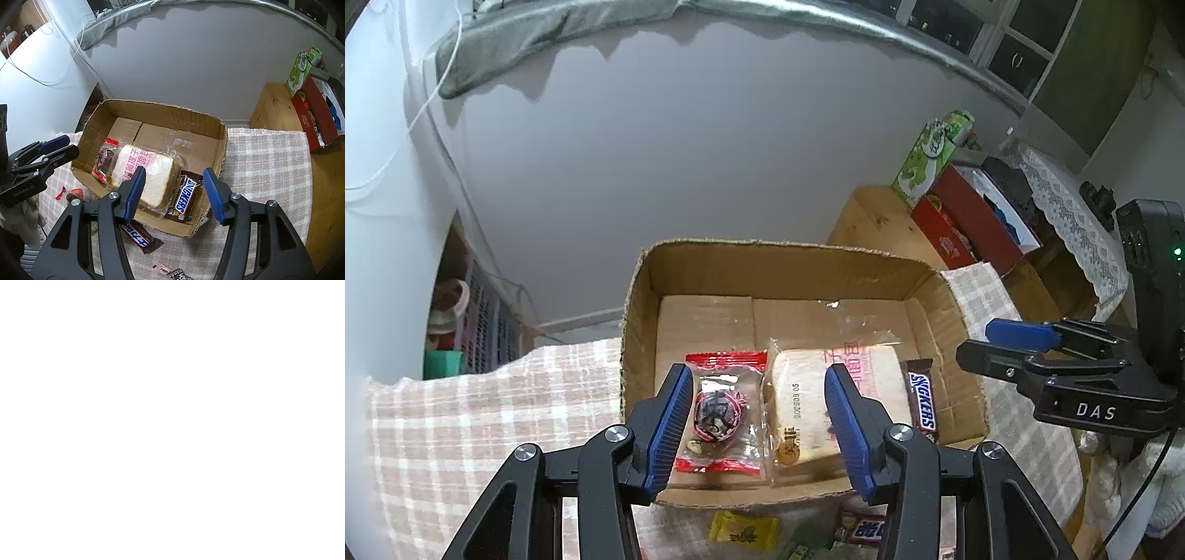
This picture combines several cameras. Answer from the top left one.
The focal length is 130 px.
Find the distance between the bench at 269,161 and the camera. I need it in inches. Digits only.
8
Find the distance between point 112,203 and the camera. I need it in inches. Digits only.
3
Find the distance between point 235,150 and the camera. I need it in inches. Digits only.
9
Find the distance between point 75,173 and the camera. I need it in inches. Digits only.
8
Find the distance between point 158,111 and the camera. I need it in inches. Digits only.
9
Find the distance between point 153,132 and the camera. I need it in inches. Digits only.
10
